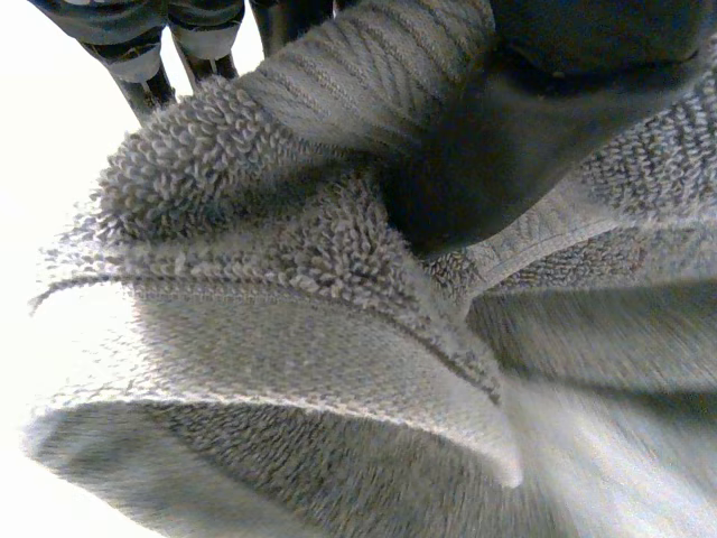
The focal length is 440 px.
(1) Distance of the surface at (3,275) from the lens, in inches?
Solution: 20.3 inches
